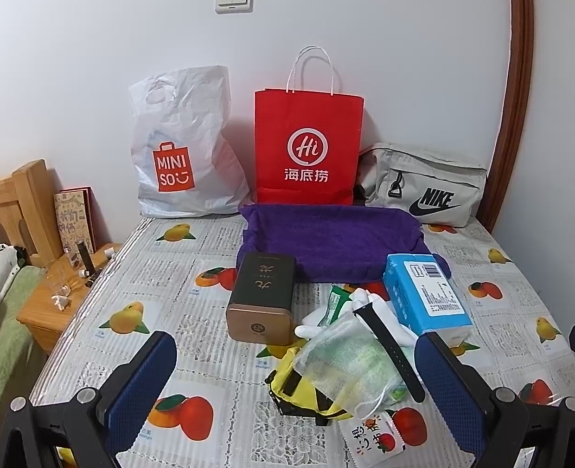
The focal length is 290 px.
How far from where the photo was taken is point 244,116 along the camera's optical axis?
66.9 cm

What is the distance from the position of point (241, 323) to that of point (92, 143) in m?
0.733

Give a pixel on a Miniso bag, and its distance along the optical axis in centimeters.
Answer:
[180,152], 51.1 centimeters

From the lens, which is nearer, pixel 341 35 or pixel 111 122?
pixel 341 35

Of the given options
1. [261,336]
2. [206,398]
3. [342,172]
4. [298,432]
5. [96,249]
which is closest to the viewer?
[298,432]

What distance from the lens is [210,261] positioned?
0.498 m

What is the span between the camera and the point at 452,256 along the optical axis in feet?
1.800

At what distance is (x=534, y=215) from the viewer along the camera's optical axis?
0.575 m

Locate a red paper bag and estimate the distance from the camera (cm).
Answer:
(308,148), 59.4 cm

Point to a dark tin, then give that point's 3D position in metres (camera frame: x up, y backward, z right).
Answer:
[261,296], at (-0.078, -0.346, -0.032)

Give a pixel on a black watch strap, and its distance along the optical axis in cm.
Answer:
[392, 350], 28.4 cm

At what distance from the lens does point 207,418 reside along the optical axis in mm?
258

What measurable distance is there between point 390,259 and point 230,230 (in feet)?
1.065

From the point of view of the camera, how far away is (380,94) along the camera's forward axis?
641 mm

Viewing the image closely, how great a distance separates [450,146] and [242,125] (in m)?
0.582

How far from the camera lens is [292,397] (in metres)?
0.278

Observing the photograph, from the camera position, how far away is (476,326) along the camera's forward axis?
380 millimetres

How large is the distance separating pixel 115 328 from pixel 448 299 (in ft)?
1.607

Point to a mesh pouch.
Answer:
(342, 361)

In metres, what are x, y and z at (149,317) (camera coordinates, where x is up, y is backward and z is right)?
(-0.121, -0.376, -0.207)

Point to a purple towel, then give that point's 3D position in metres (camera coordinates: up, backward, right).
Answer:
(329, 241), at (-0.014, -0.564, 0.082)

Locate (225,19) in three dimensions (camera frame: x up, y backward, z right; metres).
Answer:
(0.522, -0.537, -0.153)
